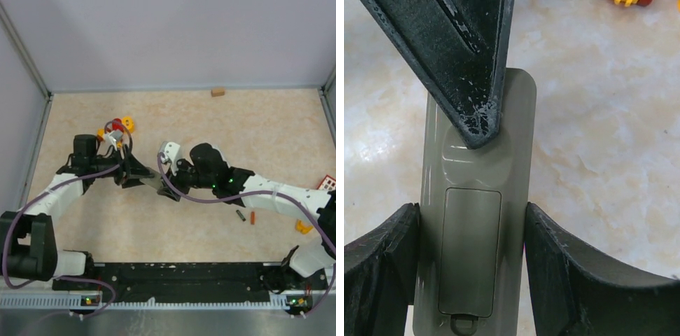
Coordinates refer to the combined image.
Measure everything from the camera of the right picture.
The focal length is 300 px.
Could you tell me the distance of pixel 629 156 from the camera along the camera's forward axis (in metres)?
0.31

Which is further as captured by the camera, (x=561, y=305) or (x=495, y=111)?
(x=495, y=111)

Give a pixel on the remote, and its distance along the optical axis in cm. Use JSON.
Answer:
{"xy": [473, 238], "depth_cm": 12.5}

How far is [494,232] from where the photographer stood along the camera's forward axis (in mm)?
127

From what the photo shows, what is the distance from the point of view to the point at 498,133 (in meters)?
0.13

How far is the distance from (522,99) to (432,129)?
40mm

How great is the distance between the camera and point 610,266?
3.17 inches

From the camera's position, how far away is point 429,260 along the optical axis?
0.413 feet

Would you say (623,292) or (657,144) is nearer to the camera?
(623,292)

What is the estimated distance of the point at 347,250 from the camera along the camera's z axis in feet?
0.28

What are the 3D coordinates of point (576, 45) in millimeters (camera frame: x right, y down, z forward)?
(70, -135, 342)

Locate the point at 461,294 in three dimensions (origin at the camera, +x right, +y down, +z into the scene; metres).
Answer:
(-0.021, 0.053, 0.126)

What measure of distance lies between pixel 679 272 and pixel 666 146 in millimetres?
120

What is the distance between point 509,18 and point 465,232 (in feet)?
0.28

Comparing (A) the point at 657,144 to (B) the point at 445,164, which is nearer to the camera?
(B) the point at 445,164

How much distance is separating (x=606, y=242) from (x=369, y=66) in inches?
12.17

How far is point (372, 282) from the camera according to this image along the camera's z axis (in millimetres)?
75

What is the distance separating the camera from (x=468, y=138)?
4.64 inches
